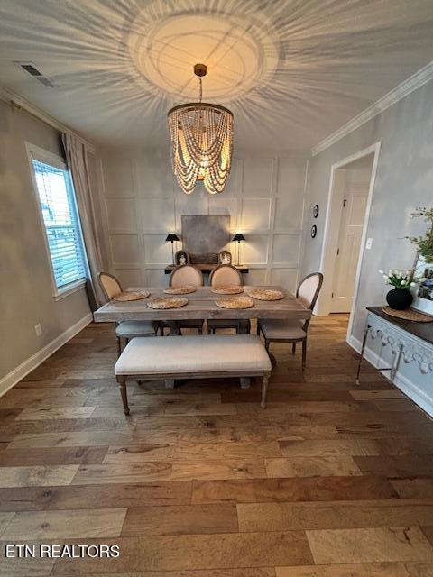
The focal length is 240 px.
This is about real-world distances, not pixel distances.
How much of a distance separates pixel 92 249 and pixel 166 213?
136 cm

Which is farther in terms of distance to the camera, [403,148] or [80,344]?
[80,344]

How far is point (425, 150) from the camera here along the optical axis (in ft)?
6.20

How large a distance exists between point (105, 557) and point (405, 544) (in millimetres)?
1389

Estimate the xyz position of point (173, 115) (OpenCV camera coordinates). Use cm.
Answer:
(-33, -134, 183)

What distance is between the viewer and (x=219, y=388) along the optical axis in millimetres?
2152

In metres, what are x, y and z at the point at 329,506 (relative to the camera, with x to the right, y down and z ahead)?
(0.60, 1.16, 1.25)

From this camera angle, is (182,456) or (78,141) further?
(78,141)

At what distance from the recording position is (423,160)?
1911 mm

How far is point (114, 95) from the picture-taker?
7.11 ft

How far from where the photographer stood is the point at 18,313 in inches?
90.6

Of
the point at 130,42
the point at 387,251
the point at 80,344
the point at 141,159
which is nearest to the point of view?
the point at 130,42

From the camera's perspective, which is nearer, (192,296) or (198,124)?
(198,124)

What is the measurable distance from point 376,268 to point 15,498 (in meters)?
3.31

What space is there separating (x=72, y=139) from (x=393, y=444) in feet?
15.1

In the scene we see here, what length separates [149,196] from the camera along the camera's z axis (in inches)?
158

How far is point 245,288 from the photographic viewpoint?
2.65m

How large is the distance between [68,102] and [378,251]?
3.47 m

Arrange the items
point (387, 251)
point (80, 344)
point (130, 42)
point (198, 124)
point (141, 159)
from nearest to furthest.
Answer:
point (130, 42), point (198, 124), point (387, 251), point (80, 344), point (141, 159)

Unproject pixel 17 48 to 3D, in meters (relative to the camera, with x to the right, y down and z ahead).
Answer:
(-1.34, -1.62, 1.59)

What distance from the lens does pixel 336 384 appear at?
2.21 metres

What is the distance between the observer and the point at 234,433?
66.3 inches

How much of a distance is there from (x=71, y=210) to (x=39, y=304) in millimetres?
1431
